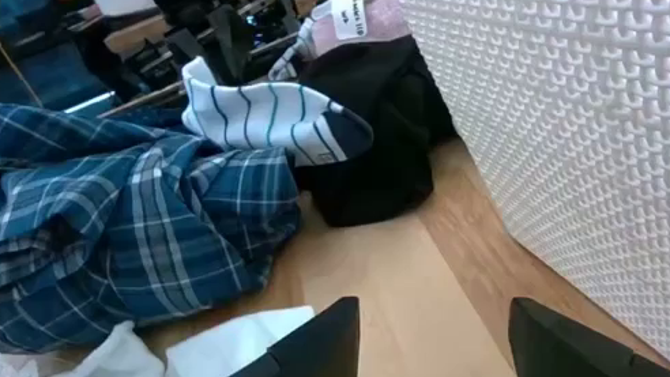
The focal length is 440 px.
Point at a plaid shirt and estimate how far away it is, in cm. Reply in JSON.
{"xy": [125, 223], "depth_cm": 25.2}
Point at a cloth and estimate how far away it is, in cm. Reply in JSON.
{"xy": [271, 115], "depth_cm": 32.1}
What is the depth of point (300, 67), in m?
0.652
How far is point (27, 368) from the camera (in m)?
0.292
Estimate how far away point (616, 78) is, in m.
0.107
